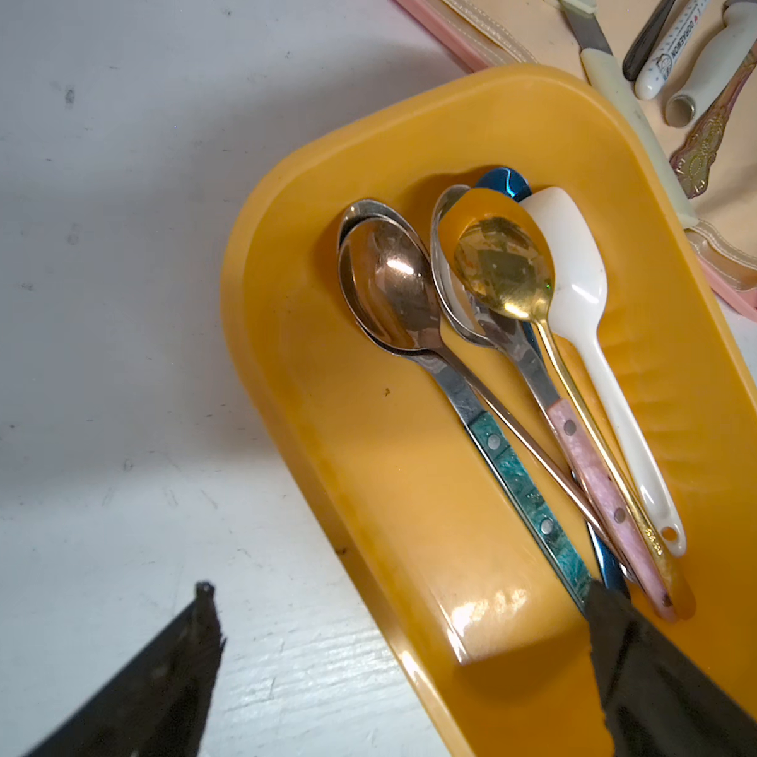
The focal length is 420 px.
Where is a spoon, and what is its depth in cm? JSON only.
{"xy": [492, 243], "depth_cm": 16.3}
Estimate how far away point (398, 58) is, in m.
0.205
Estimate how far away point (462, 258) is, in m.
0.164
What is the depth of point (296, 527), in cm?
17.5
